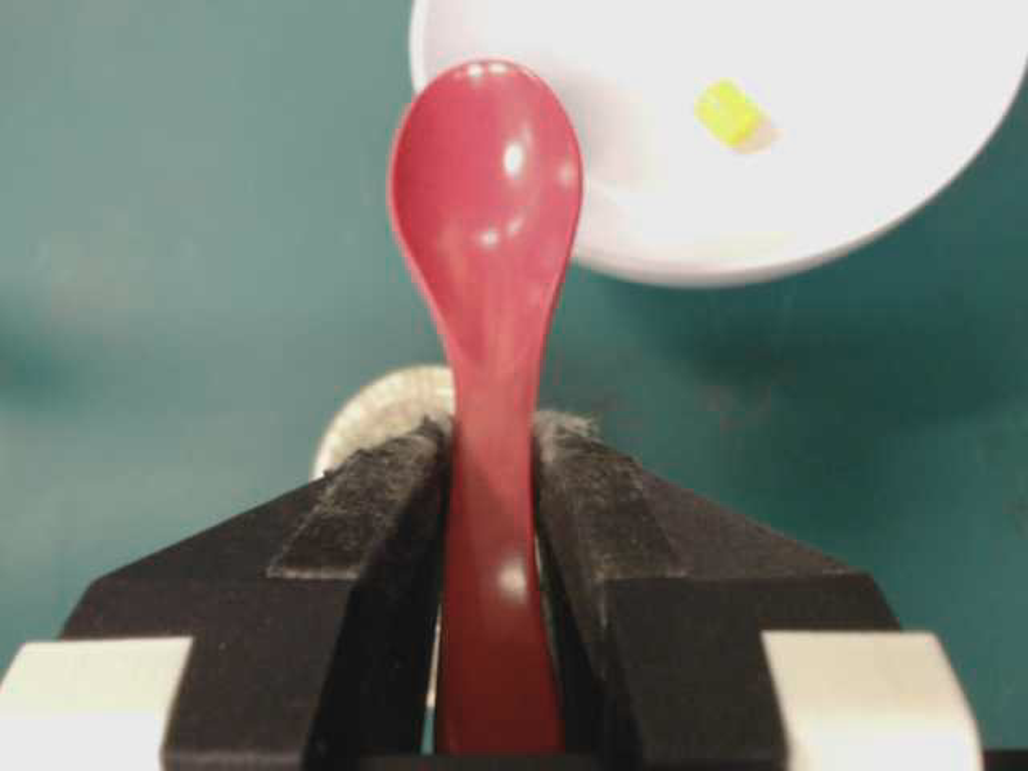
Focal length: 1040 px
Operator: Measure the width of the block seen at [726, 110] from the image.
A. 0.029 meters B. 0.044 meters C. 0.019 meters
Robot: C
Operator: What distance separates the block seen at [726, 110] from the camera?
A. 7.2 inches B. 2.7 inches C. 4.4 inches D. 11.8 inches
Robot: D
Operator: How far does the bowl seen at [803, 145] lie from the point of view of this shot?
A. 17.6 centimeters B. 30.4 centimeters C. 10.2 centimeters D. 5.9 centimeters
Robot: B
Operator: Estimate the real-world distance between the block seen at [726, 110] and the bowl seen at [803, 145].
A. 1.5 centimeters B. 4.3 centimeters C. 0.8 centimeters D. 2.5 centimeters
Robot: D
